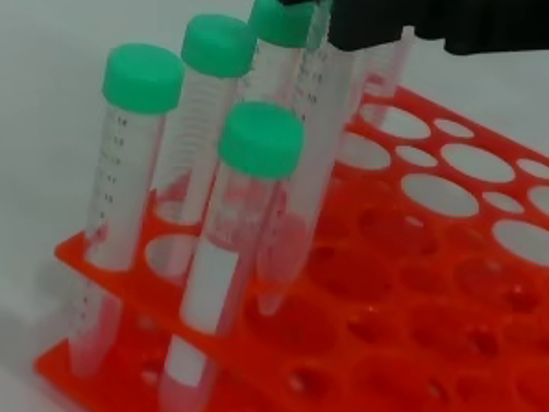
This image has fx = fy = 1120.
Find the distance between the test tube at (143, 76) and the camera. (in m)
I'd say 0.287 metres.

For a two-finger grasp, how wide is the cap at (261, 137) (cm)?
Around 2.0 centimetres across.

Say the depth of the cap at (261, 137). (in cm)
About 27.6 centimetres.

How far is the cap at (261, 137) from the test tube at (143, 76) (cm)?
Estimated: 3.5 centimetres.

